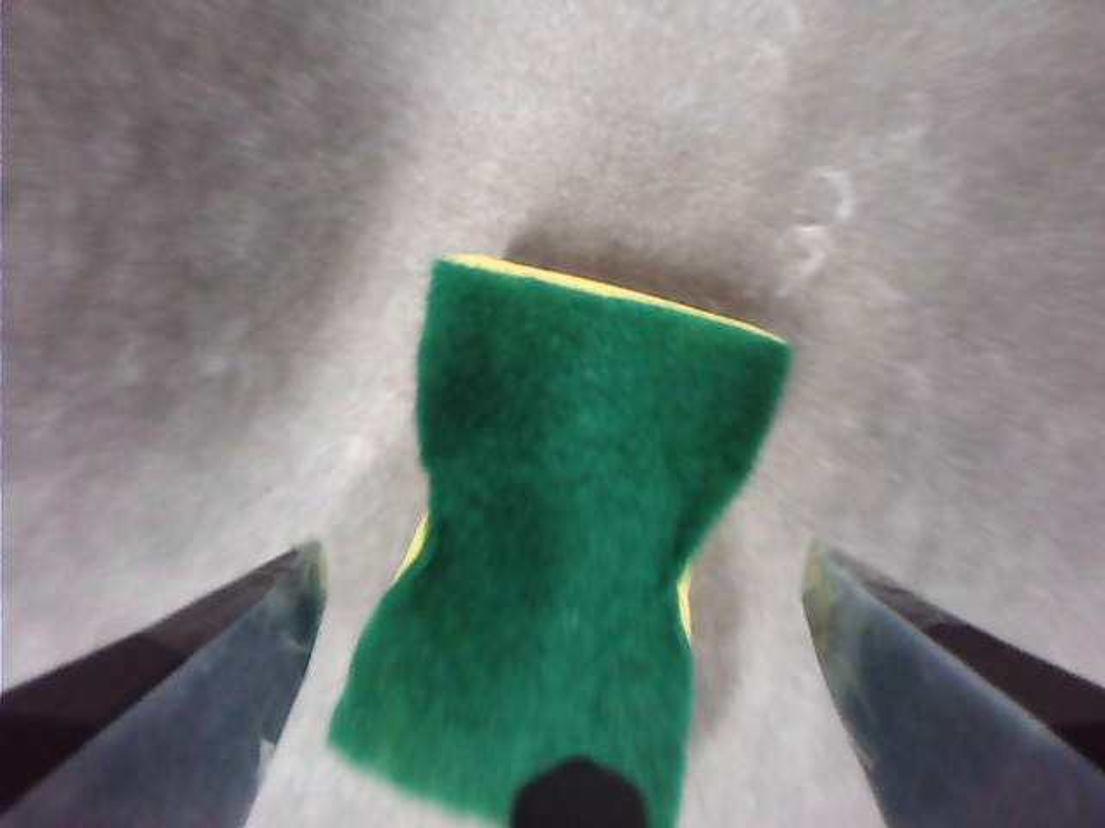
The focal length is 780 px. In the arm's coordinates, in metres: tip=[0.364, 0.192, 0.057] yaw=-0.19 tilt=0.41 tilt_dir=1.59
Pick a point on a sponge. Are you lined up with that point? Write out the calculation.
Sponge: at (596, 414)
Spot straight below the gripper: (570, 551)
Gap right in the picture ~ 0.004 m
Gap up in the picture ~ 0.025 m
Picture right, in the arm's axes = (cos(yaw), sin(yaw)) = (cos(-0.19), sin(-0.19)) = (0.982, -0.189)
Picture up, in the arm's axes = (-sin(yaw), cos(yaw)) = (0.189, 0.982)
Move = gap right * picture right + gap up * picture up = 0.004 * (0.982, -0.189) + 0.025 * (0.189, 0.982) = (0.009, 0.024) m
Goal = tip + move = (0.364, 0.192) + (0.009, 0.024) = (0.373, 0.216) m
Length of the move = sqrt(0.009**2 + 0.024**2) = 0.026 m
Lined up (within 0.02 m)? 0.026 >= 0.02, so no
